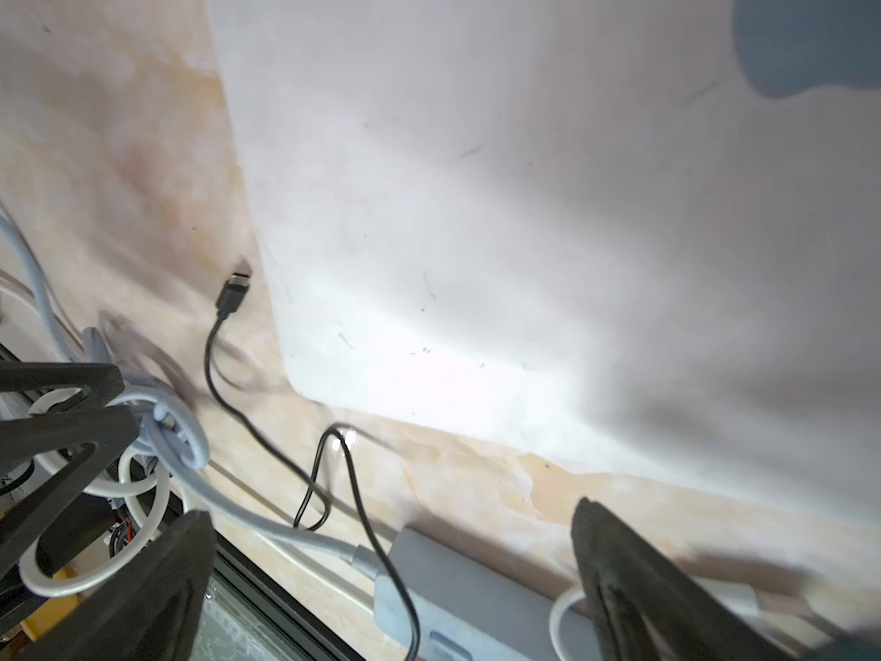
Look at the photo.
Is the closest approach of the TCP's axis to the grey power strip at column 485, row 618 within 5 centimetres? Return a boolean. -> false
The grey power strip at column 485, row 618 is how far from the camera? A rough figure will do. Don't use digits. -> fifteen centimetres
